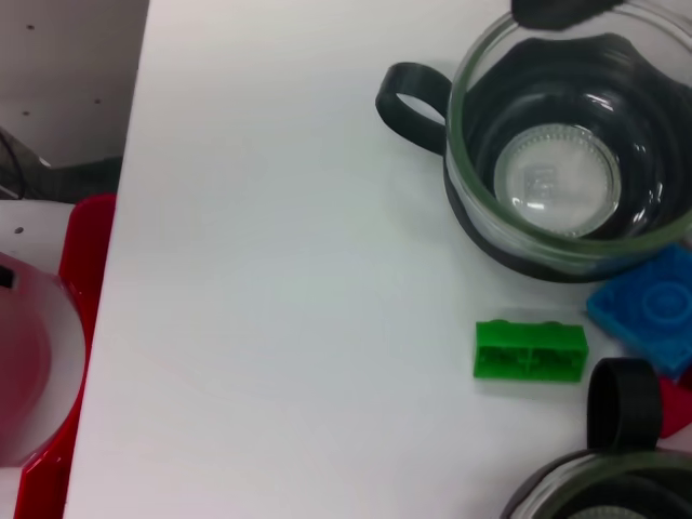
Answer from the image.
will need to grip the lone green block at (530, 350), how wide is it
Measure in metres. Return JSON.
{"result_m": 0.018}
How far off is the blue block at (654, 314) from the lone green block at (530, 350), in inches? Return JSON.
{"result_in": 1.5}
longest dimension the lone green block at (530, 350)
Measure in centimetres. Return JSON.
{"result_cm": 3.2}
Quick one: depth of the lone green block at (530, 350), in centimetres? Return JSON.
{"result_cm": 19.5}
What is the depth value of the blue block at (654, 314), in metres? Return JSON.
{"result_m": 0.196}
